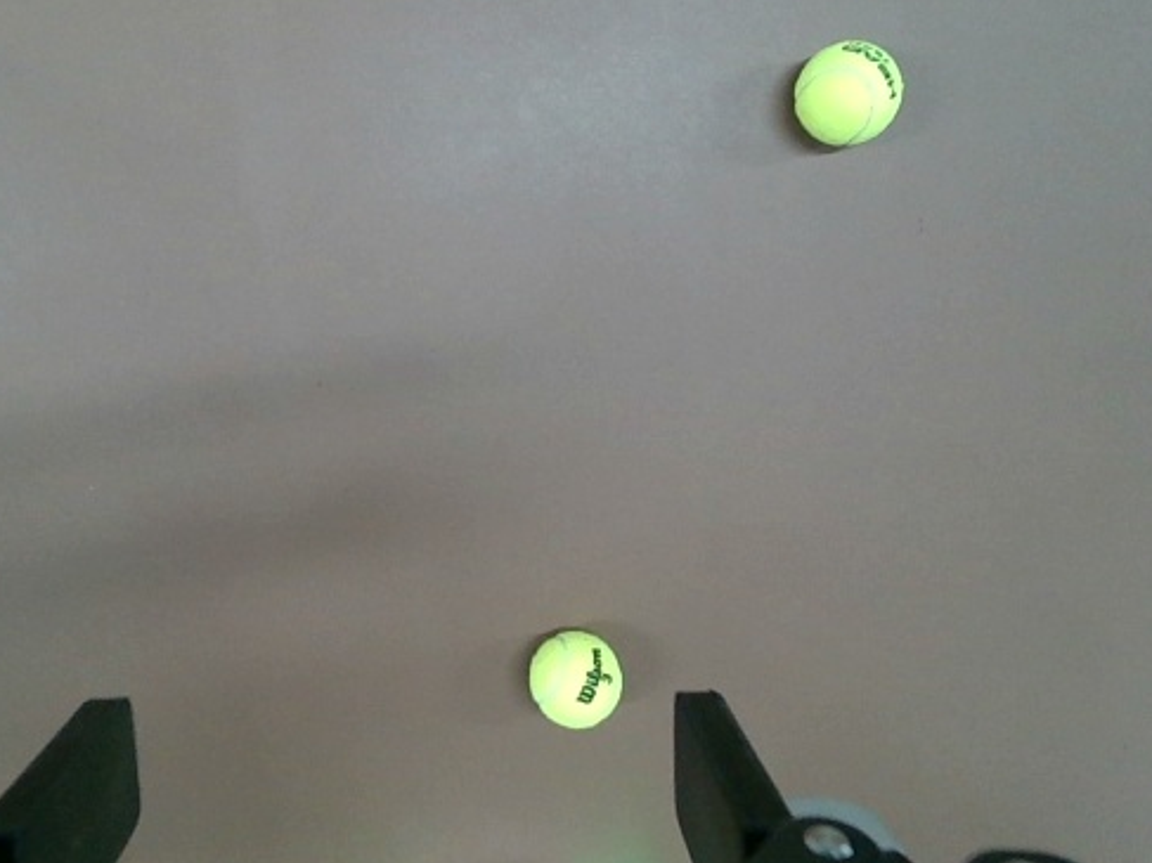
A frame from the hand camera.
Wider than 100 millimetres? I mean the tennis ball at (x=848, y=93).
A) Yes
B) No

B

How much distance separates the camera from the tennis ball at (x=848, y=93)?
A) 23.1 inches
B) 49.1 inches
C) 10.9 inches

A

